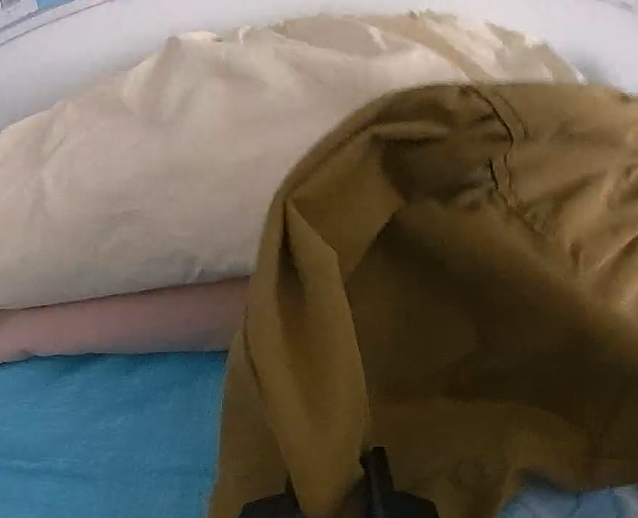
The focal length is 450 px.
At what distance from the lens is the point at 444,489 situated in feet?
0.417

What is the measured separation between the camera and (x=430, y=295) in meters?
0.138

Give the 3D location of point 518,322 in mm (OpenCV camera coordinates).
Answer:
(62, 18, 129)

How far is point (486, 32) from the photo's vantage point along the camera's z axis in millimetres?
284

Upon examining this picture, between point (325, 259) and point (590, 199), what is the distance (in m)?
0.099

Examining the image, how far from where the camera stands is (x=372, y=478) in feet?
0.298

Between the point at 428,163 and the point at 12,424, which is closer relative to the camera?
the point at 428,163

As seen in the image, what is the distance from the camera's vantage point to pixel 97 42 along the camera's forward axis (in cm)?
37.3

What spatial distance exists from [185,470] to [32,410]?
8.9cm

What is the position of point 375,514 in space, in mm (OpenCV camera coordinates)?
(11, 51, 79)

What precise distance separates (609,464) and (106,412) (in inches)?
8.08

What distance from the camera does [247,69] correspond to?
18.8cm

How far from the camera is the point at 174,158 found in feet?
0.571

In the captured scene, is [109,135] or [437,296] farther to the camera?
[109,135]

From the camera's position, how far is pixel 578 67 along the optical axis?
0.349m

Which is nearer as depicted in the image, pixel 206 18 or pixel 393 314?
pixel 393 314

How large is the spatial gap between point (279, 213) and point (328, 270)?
0.019 meters
